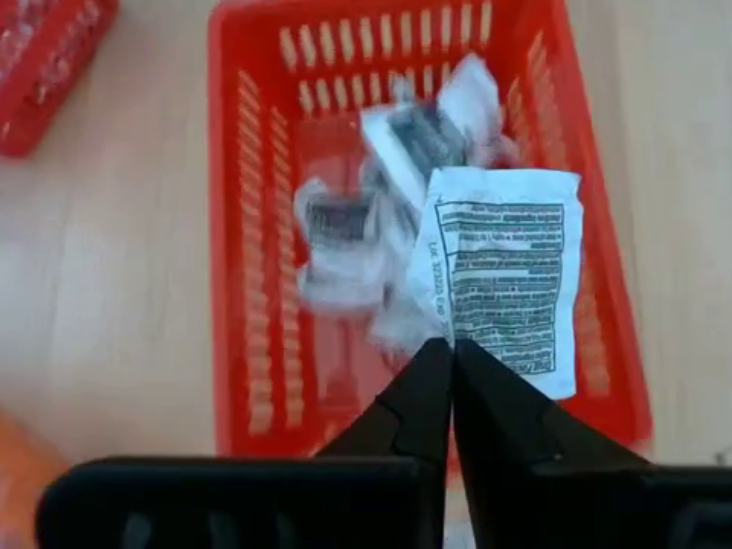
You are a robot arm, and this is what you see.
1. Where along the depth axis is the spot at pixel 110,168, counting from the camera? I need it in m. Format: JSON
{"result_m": 0.231}
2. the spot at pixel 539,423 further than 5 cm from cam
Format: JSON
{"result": true}
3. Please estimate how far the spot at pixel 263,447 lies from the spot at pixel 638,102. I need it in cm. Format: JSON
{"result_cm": 20.3}
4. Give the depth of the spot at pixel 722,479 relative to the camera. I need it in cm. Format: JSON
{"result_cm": 3.2}
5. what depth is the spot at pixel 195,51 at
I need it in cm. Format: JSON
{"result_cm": 24.2}
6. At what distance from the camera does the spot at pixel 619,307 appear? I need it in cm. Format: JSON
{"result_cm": 12.7}
